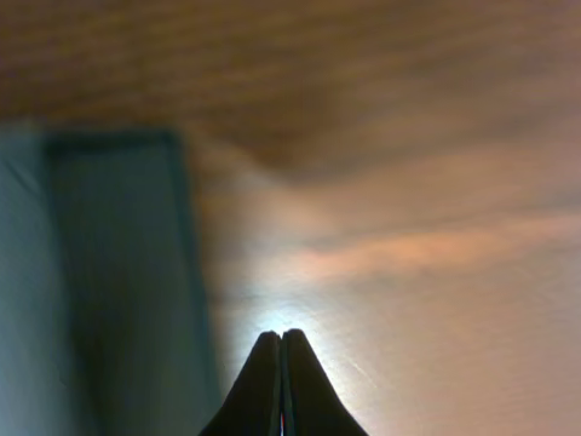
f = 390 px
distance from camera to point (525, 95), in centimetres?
13.5cm or so.
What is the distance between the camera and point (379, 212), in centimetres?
That's 14.3cm.
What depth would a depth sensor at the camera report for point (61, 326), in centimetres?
I'd say 14.4cm.
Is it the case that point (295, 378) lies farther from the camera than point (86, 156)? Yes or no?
No
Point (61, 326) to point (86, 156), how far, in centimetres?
My estimate is 6.5cm.
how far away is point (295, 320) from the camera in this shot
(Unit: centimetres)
Its depth is about 15.1cm.
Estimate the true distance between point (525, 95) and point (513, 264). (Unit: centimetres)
approx 6.1cm
